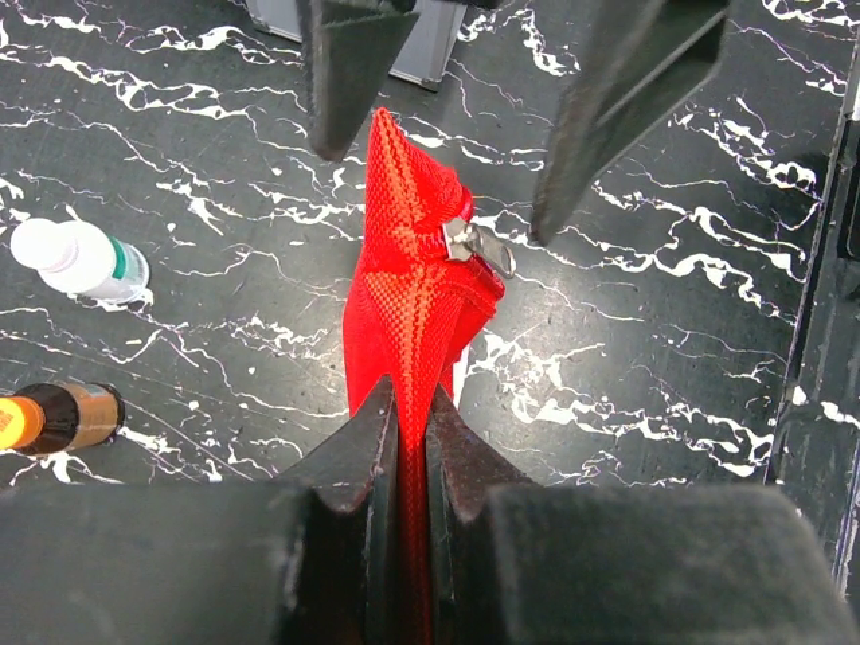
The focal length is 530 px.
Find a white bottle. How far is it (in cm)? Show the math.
Position in the image: (75, 258)
Edge pixels: (69, 294), (89, 224)
Size in the image = √((89 − 69)² + (294 − 224)²) = 73 px
Actual size ≈ 4.5 cm
Depth = focal length × actual size / size in the image = 530 × 4.5 / 73 = 32.7 cm
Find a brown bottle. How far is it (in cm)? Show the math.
Position in the image: (46, 419)
Edge pixels: (62, 384), (62, 450)
Size in the image = 450 − 384 = 66 px
Actual size ≈ 4.0 cm
Depth = focal length × actual size / size in the image = 530 × 4.0 / 66 = 32.1 cm
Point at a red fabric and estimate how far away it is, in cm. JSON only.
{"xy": [417, 305], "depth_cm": 10.3}
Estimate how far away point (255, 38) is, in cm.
42.0
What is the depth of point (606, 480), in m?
0.41
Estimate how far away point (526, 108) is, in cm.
43.4
